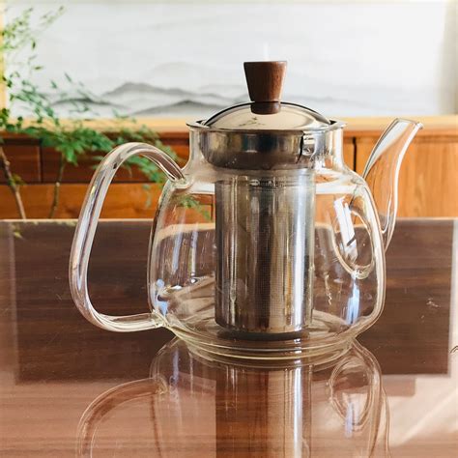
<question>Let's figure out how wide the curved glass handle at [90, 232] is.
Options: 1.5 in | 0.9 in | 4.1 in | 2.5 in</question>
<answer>2.5 in</answer>
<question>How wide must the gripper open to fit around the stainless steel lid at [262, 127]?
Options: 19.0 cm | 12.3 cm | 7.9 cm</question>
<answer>7.9 cm</answer>
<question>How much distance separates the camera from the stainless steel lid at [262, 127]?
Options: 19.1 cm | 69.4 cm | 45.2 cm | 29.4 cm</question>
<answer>69.4 cm</answer>
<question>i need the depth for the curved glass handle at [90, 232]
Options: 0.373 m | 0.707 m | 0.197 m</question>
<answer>0.707 m</answer>
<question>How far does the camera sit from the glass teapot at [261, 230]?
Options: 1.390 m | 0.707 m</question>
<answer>0.707 m</answer>
